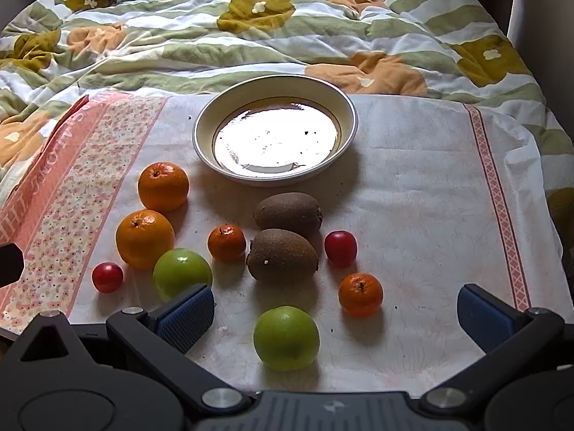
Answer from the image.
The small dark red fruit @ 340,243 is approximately 30 millimetres in width.
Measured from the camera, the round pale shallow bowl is 498 millimetres away.
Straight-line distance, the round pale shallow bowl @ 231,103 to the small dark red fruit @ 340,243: 266 millimetres.
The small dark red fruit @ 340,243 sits 352 millimetres from the camera.
